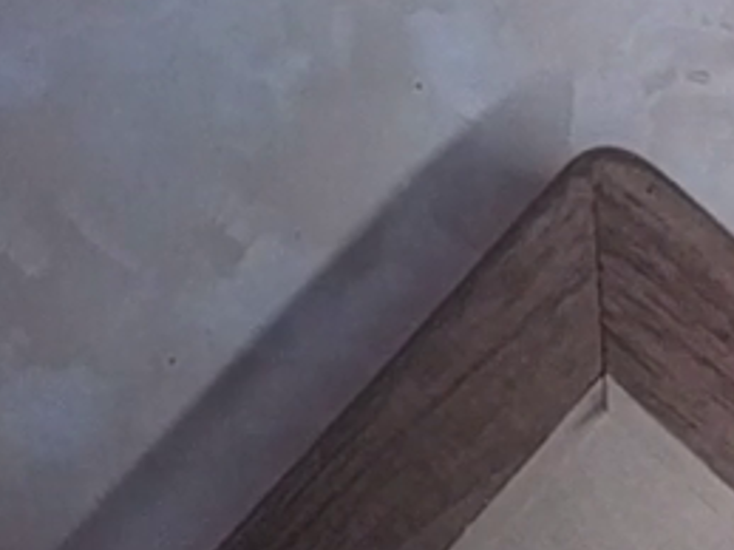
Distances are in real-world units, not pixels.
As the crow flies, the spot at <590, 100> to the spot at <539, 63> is 0.4 inches.
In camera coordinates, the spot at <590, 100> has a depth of 5.6 inches.
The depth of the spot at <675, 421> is 4.2 inches.
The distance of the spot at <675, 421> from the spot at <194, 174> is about 2.9 inches.
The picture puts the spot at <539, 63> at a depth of 5.6 inches.
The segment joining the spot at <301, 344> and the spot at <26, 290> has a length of 1.6 inches.
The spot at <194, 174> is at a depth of 5.5 inches.
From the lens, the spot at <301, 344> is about 5.3 inches away.
